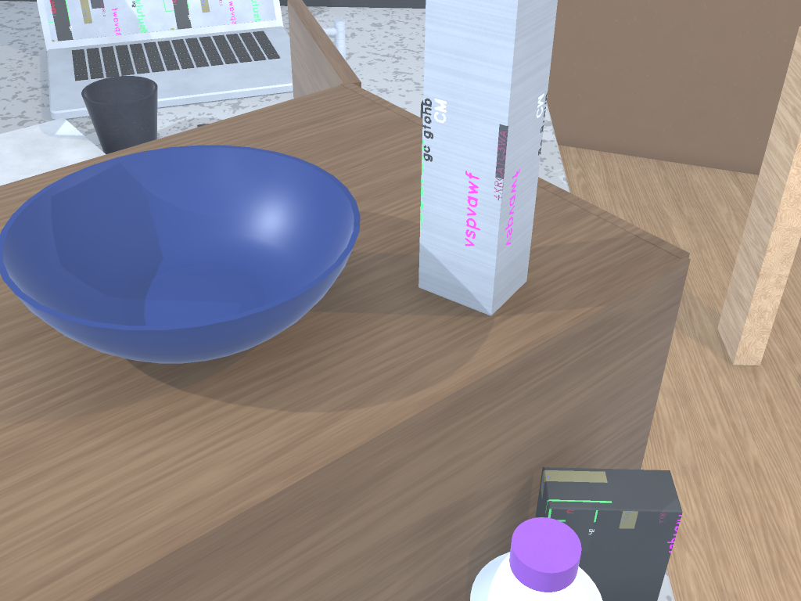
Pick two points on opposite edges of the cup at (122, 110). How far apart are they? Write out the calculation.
Physical size ≈ 7.0 cm
Endpoints: (91, 120), (156, 101)
Size in the image = sqrt((156 - 91)^2 + (120 - 101)^2) = 68 px
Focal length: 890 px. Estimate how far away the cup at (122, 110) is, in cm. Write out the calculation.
Distance from the camera = focal length * physical size / size in the image = 890 * 7.0 / 68 = 91.6 cm
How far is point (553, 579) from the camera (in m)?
0.38
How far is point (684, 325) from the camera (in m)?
2.27
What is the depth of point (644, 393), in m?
0.54
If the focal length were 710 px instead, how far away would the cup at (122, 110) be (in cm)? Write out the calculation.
Distance from the camera = focal length * physical size / size in the image = 710 * 7.0 / 68 = 73.1 cm
